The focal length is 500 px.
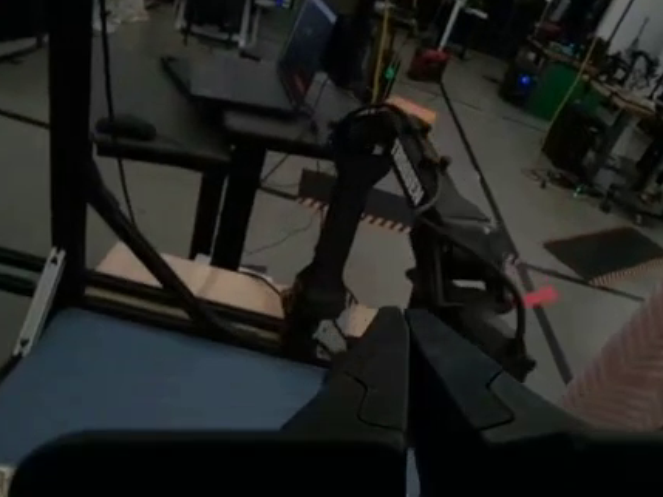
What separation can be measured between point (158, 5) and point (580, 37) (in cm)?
442.0

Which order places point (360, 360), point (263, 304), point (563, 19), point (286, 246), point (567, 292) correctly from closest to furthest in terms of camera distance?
point (360, 360) < point (263, 304) < point (286, 246) < point (567, 292) < point (563, 19)

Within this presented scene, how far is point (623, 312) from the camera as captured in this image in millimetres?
2916

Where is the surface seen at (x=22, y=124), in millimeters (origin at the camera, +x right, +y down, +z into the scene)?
(-1719, -694, 2861)

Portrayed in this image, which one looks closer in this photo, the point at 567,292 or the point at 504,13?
the point at 567,292

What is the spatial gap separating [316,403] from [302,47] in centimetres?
134.8

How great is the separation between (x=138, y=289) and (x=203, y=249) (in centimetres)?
108.4

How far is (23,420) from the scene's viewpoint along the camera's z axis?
2.093ft

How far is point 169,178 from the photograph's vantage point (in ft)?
9.171

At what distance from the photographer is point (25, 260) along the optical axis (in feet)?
2.716

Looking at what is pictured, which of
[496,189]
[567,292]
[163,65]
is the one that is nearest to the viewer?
[163,65]

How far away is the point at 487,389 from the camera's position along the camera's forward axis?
6.8cm

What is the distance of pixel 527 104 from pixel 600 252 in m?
2.609

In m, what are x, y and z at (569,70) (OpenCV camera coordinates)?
(2.487, -1.862, 5.052)

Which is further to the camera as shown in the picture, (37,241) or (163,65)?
(37,241)

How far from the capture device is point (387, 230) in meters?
3.014

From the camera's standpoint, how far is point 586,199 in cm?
431.5

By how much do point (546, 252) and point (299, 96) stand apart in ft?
8.318

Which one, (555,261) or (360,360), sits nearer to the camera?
(360,360)

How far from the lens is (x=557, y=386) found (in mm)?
2228

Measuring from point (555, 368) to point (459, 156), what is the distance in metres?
2.351

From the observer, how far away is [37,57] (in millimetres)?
3649

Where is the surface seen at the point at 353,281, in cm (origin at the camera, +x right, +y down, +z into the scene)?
(11.4, 16.7, 253.3)
